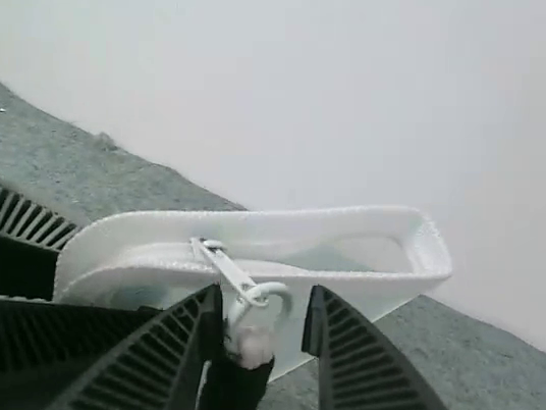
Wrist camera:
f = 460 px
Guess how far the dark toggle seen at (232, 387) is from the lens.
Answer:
0.131 meters
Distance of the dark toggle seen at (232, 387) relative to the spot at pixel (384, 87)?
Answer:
0.367 meters
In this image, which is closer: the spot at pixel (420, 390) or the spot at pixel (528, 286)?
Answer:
the spot at pixel (420, 390)
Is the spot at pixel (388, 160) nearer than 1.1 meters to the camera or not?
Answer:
yep
